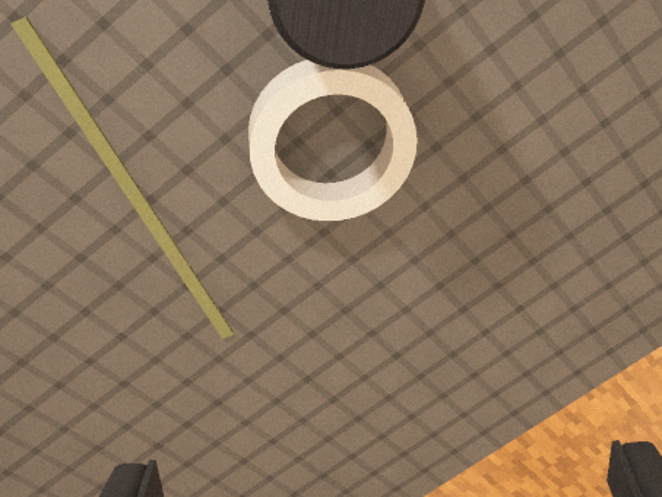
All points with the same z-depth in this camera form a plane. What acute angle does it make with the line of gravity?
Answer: 55 degrees.
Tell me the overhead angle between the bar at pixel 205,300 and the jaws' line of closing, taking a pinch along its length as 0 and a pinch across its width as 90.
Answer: 72 degrees.
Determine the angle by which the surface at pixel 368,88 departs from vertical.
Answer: 90 degrees.
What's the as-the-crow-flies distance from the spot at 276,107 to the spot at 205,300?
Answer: 17.1 cm.
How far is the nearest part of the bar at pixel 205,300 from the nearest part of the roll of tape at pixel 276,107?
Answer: 7.6 cm.
